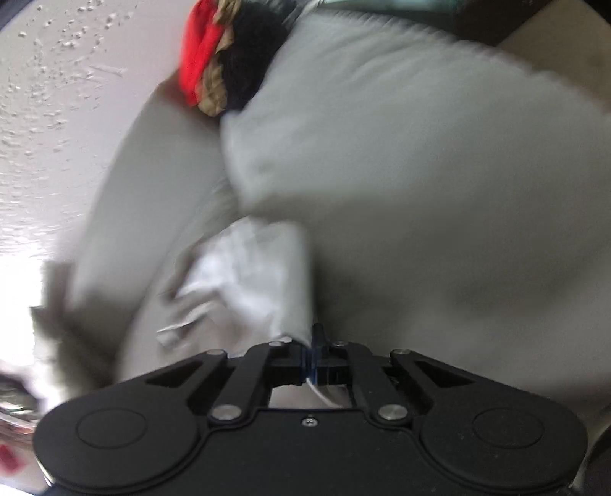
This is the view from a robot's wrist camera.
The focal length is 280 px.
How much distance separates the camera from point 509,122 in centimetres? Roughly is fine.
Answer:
11 cm
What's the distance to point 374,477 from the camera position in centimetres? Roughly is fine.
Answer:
4 cm
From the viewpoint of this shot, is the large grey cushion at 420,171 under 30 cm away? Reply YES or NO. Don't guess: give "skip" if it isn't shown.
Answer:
YES
